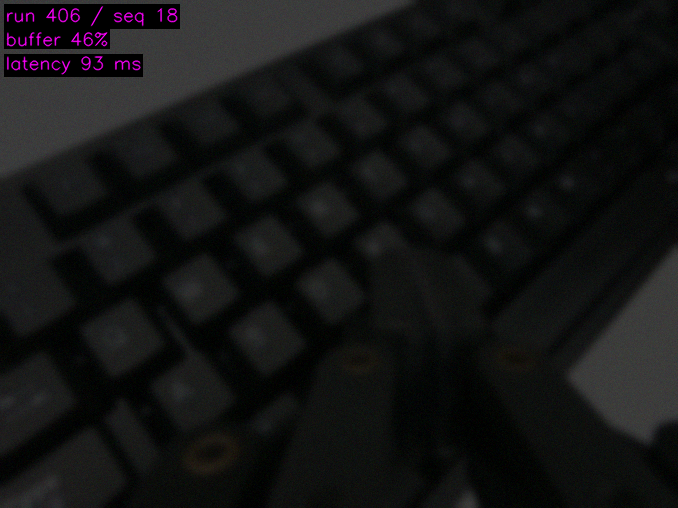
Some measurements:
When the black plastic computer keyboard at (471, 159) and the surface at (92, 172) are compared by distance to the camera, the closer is the surface at (92, 172).
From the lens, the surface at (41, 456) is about 94 millimetres away.
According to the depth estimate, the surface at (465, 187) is 133 millimetres from the camera.
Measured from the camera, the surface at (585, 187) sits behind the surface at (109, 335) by 39 millimetres.
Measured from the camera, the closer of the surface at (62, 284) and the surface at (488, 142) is the surface at (62, 284).
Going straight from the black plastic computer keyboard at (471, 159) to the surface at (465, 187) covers 12 millimetres.
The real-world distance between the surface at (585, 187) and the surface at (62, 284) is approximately 146 millimetres.
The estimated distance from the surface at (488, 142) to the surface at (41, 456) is 142 millimetres.
